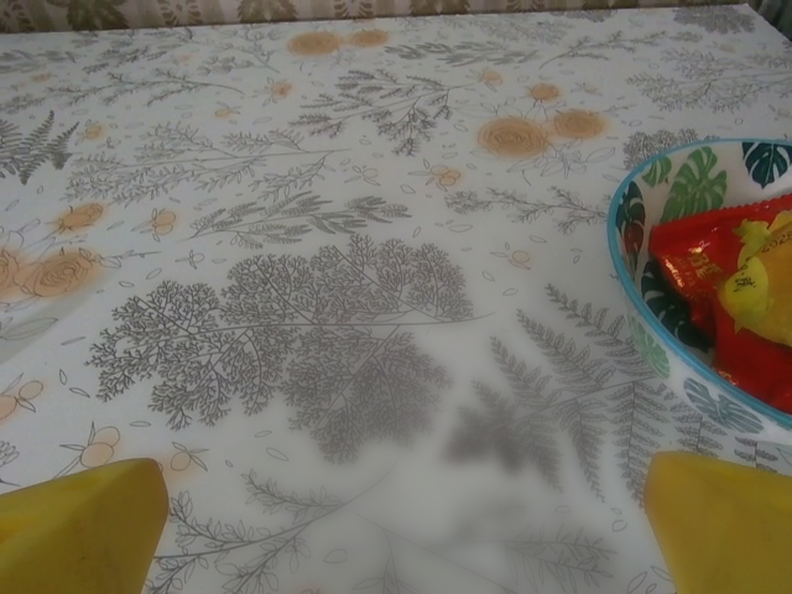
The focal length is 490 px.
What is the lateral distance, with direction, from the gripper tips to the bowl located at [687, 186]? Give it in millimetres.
Right: 107 millimetres

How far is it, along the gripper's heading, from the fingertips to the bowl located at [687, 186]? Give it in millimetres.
Around 109 millimetres

